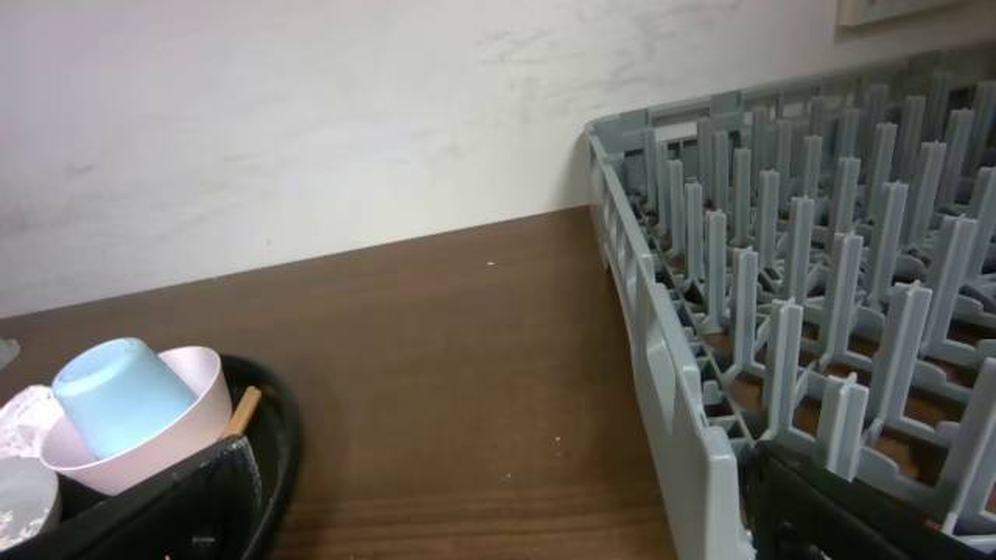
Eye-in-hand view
### Would a 20 inches advance along the gripper axis move the fingertips beyond the level of the cup?
[1] Yes
[2] No
[1]

### To back off from the cup, should the gripper slide right or left?
[1] right
[2] left
[1]

### Is the bowl at <112, 473> to the right or left of the gripper in the image?
[1] left
[2] right
[1]

